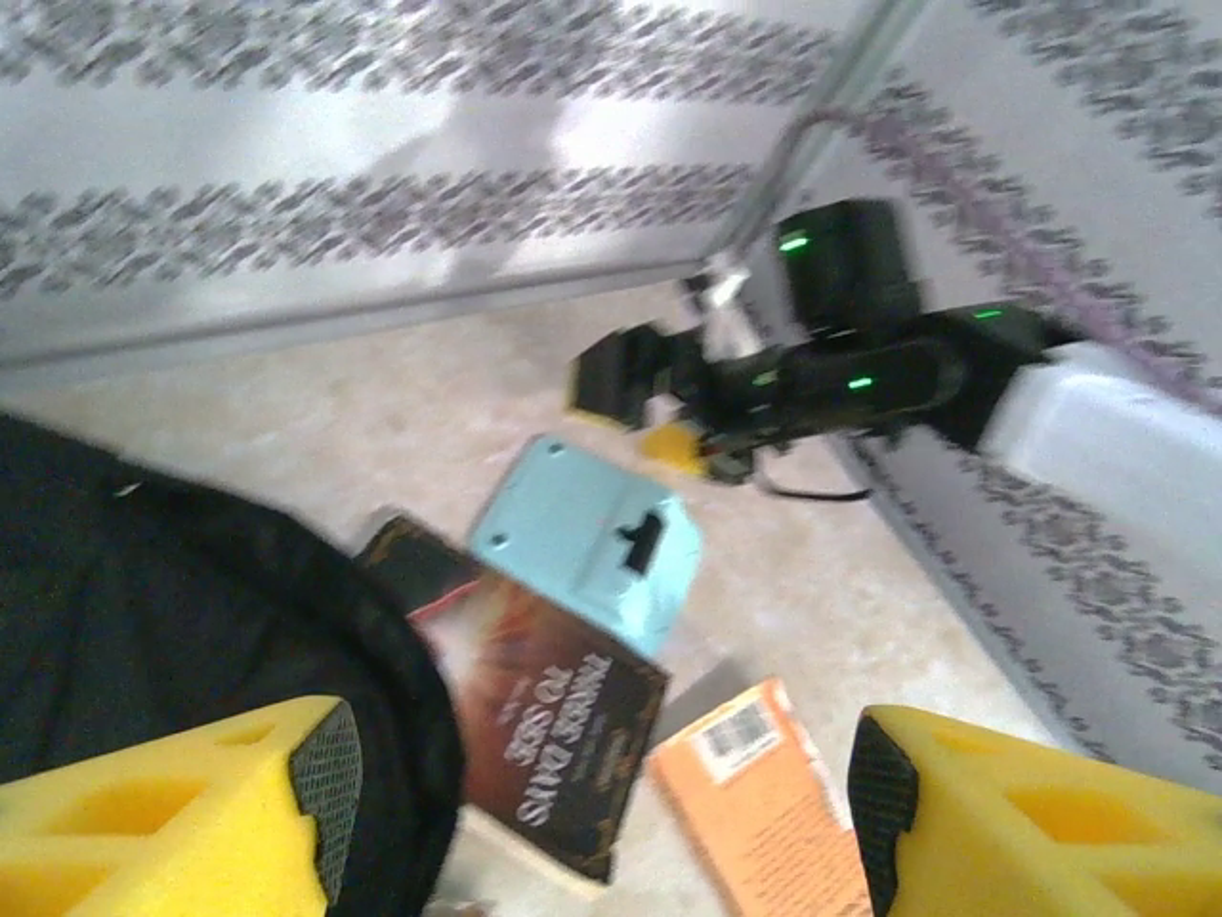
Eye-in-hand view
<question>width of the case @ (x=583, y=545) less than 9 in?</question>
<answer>Yes</answer>
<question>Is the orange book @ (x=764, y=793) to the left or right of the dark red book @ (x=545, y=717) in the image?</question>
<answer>Right</answer>
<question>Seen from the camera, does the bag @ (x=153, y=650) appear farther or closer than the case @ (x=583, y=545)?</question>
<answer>Closer</answer>
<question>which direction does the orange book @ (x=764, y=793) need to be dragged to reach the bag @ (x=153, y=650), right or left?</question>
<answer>Left</answer>
